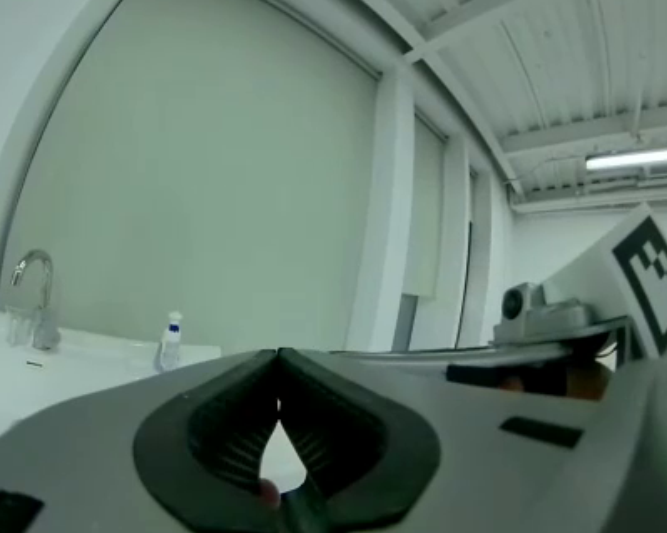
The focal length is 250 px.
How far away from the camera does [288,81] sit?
100.6 cm

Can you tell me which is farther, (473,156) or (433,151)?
(473,156)

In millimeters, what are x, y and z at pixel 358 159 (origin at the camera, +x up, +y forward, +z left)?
(595, 1357, -156)

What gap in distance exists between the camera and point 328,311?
4.143ft

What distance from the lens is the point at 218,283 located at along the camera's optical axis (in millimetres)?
867

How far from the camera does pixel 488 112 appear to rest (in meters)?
2.04

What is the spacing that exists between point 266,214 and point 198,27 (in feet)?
2.93

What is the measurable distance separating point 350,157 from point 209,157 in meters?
0.77

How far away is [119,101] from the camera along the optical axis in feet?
1.79

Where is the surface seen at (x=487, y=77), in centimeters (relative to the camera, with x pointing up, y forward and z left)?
(145.1, 164.1, -133.1)

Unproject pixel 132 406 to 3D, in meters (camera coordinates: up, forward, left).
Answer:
(-0.045, 0.056, 0.057)

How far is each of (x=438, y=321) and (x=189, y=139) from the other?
209.3 cm

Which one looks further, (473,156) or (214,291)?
(473,156)

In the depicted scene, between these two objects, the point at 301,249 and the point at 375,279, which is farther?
the point at 375,279

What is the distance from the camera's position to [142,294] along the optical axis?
0.69 metres

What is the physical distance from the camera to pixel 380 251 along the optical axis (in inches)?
52.92

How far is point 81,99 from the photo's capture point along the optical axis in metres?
0.45

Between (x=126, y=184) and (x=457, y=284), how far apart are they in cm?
219.1

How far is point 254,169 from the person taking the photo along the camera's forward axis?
93.2 centimetres

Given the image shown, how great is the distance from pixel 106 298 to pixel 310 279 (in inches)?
32.61

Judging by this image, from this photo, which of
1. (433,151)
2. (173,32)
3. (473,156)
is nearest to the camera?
(173,32)

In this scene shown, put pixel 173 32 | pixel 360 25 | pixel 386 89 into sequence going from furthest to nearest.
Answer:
pixel 386 89 → pixel 360 25 → pixel 173 32

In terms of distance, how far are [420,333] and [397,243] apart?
3.556 ft
